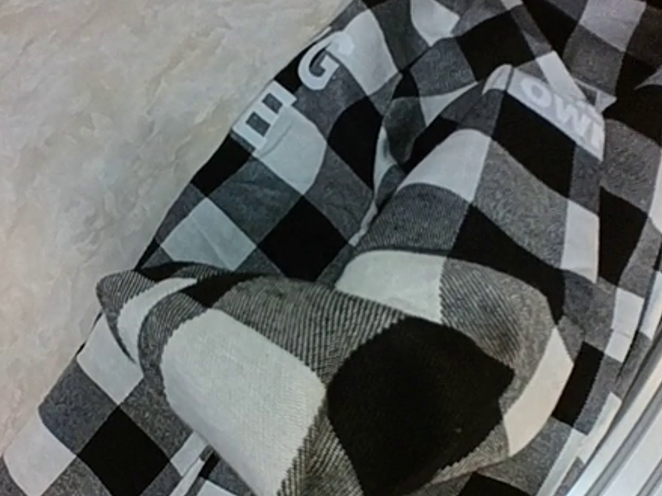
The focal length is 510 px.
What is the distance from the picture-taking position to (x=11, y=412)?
0.862ft

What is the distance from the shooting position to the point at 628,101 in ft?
0.798

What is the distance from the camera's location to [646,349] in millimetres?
232

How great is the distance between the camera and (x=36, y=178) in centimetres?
29.5

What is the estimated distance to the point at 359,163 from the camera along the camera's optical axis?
0.241m

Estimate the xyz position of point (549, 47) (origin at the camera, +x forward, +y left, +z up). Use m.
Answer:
(0.259, -0.125, 0.112)

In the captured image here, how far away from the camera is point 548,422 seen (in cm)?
22.4

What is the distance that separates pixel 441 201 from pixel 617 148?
145mm

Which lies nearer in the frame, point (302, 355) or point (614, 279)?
point (302, 355)

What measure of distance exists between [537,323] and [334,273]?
13.7 cm

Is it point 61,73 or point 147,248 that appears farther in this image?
point 61,73

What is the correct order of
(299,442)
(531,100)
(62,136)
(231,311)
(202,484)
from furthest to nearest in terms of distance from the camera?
(62,136) → (202,484) → (531,100) → (231,311) → (299,442)

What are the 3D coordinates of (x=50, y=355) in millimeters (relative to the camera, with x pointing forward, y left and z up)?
(269, 166, -64)

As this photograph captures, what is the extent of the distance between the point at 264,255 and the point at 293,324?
0.171m

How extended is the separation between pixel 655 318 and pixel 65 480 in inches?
12.73

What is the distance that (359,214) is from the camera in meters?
0.248

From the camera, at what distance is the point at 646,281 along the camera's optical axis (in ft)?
0.776

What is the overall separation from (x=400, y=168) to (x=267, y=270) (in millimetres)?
85

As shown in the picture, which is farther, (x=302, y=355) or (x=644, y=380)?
(x=644, y=380)

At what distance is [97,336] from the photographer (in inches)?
9.59

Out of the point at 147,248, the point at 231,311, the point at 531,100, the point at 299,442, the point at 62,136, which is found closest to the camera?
the point at 299,442

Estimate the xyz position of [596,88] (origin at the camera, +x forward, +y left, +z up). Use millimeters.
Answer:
(279, -165, 97)

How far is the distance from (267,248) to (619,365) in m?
0.189
